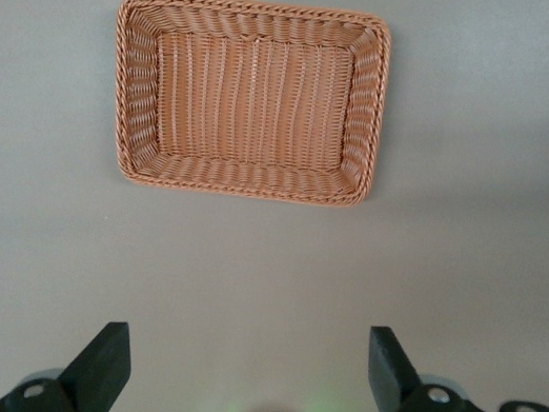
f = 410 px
How wide does the brown wicker basket measure in millimeters?

241 millimetres

What size is the brown wicker basket along its longest edge in millimeters?

343 millimetres

